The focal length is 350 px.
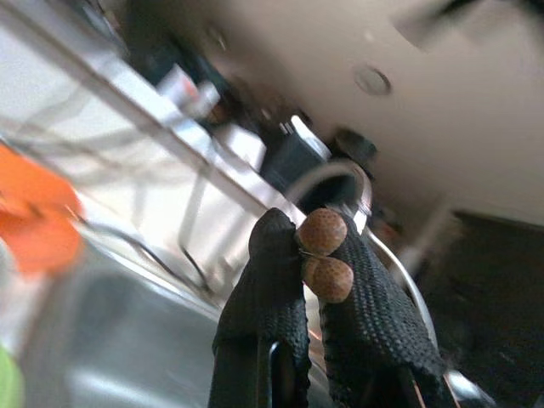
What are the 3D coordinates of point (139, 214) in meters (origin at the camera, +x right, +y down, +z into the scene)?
(-0.224, 0.017, 0.569)

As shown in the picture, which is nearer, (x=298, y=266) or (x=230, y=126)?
(x=298, y=266)

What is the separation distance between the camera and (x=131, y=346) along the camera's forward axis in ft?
1.624

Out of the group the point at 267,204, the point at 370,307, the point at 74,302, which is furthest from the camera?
the point at 267,204

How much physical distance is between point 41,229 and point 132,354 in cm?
23.0

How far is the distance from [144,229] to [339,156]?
489mm

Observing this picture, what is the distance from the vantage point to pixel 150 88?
511 millimetres

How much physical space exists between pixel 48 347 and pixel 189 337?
0.312m

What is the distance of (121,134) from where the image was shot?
53.0 cm

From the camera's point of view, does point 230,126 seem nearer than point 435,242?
Yes

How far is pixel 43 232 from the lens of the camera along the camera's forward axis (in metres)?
0.379

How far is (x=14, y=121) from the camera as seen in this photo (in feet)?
1.521

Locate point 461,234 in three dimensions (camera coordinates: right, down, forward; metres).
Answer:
(0.401, 0.064, 0.732)

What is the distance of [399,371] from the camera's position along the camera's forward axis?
2.13 inches

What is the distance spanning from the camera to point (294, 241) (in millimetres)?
82

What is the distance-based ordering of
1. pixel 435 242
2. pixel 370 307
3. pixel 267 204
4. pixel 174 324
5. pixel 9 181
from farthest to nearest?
1. pixel 435 242
2. pixel 267 204
3. pixel 174 324
4. pixel 9 181
5. pixel 370 307

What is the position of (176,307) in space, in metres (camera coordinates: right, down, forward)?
(-0.149, 0.156, 0.520)

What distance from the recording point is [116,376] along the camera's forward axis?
1.594 feet

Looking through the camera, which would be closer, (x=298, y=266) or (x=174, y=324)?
(x=298, y=266)

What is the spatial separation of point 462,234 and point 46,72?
80.3cm

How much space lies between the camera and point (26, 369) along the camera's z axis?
0.215 meters

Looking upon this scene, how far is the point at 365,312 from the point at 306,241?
0.069ft

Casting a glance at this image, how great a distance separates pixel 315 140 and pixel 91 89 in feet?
1.484
